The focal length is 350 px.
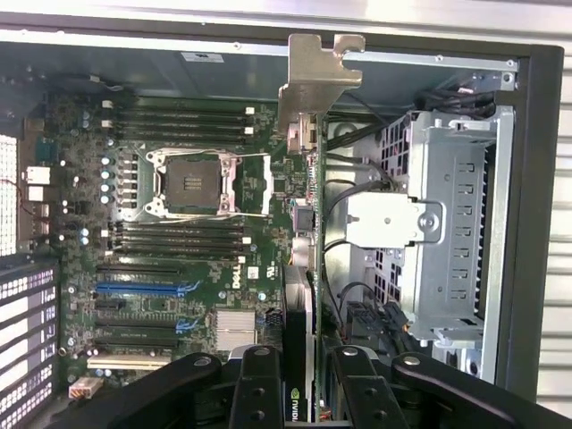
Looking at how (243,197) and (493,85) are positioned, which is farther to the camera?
(243,197)

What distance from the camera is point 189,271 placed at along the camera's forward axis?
38.6 centimetres

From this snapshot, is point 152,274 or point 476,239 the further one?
point 152,274

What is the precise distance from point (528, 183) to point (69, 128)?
0.429 metres

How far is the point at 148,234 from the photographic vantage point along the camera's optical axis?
38.0 cm

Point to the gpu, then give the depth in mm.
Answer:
(296, 326), 133 mm

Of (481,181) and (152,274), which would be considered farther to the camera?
(152,274)

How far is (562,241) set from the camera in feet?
1.280

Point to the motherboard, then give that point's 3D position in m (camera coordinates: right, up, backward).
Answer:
(197, 269), at (-0.096, -0.056, -0.386)

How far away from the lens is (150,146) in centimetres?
37.8

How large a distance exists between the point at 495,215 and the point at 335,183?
17.9 centimetres

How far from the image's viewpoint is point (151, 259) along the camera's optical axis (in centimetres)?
38.2

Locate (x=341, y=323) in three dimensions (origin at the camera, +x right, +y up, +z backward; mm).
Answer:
(60, -112, -376)

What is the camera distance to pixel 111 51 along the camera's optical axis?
254mm

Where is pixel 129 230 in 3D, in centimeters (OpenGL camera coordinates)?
(-16.9, -1.3, -38.0)

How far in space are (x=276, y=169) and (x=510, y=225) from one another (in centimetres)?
22.6

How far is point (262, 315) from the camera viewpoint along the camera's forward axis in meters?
0.391

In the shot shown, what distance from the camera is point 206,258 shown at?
0.380 metres

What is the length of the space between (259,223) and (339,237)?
9.2 centimetres
